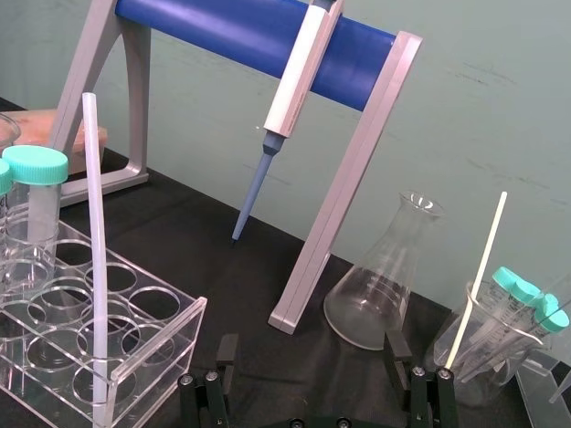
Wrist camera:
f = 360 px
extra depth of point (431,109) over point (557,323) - 35.6 centimetres.
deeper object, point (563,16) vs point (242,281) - Point (563,16).
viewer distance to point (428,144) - 66.4 centimetres.
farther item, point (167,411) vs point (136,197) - Point (136,197).
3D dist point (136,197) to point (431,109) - 51.7 centimetres.
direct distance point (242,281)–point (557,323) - 28.7 centimetres.
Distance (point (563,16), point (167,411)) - 73.0 centimetres.
